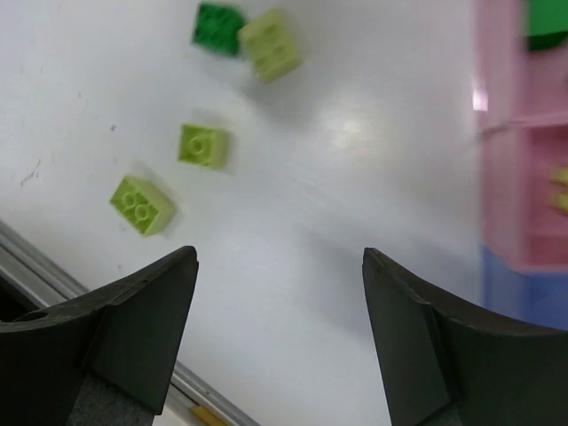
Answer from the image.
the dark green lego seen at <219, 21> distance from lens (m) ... 0.257
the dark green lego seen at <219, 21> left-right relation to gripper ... left
